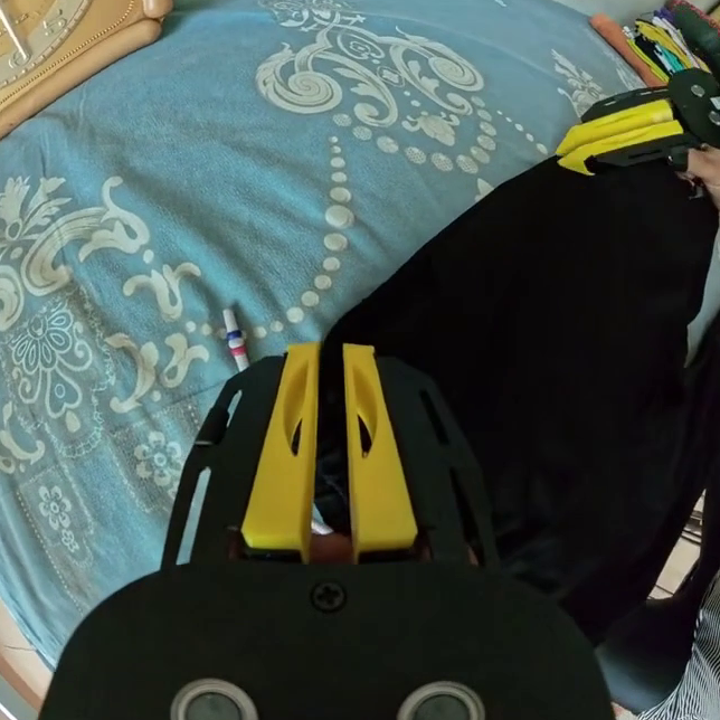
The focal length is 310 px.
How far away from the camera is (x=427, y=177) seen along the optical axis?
0.262 metres

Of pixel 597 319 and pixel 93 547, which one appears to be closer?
pixel 93 547

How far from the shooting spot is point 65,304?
18.8cm

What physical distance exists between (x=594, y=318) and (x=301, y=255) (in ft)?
0.936

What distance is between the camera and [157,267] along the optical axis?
0.208 metres

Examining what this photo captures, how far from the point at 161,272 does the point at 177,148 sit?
12.5 cm

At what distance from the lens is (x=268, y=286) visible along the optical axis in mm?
225

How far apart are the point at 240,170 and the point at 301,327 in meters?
0.148

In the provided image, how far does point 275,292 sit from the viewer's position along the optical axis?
226mm

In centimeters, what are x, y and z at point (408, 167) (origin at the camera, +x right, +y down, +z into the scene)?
(4.8, -17.6, 25.9)

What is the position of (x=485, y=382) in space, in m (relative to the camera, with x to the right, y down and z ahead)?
(0.095, 0.017, 0.229)

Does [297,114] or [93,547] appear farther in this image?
[297,114]

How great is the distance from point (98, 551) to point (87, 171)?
0.350 metres

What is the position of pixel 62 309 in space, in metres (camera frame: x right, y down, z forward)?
(-0.248, -0.043, 0.187)

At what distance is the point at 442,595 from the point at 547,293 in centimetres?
27.3

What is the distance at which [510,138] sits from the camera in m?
0.290

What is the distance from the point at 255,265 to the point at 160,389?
11.8cm

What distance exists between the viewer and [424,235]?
0.836 ft

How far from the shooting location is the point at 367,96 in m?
0.257

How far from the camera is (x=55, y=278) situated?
18.6 cm
